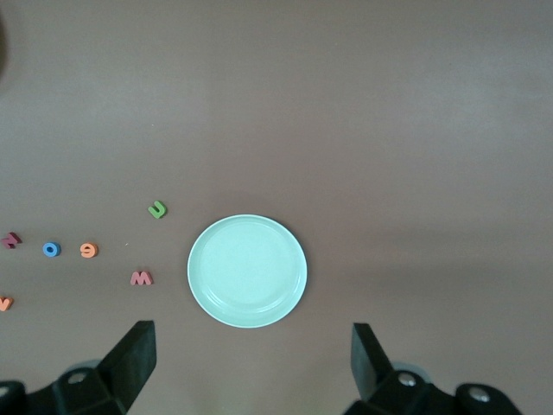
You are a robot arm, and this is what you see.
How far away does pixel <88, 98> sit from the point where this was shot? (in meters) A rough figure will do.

0.54 m.

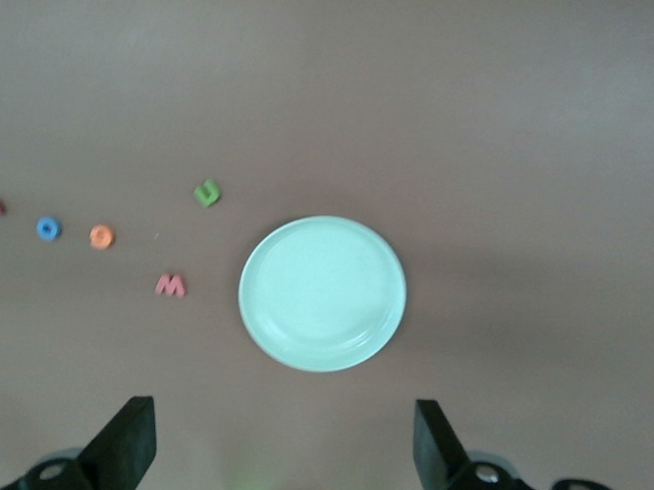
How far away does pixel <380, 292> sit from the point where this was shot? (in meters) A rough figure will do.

0.54 m.

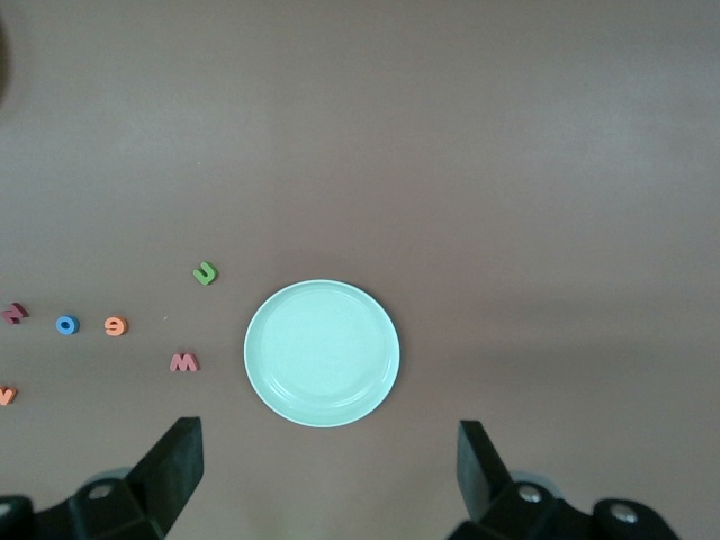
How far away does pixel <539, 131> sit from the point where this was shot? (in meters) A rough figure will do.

0.53 m.

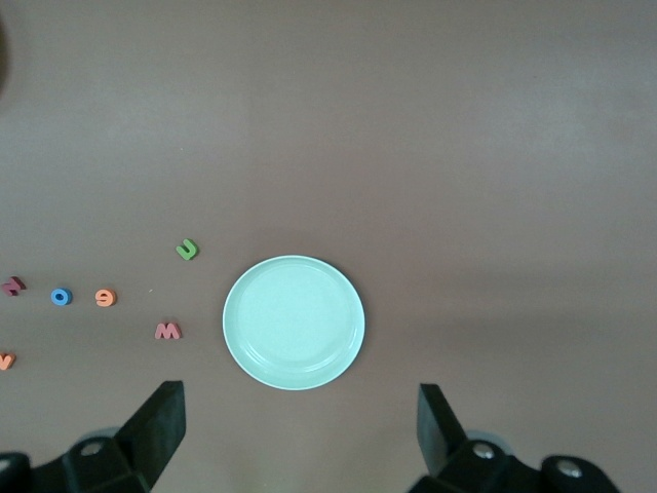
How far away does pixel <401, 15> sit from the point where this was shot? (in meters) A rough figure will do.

0.51 m.

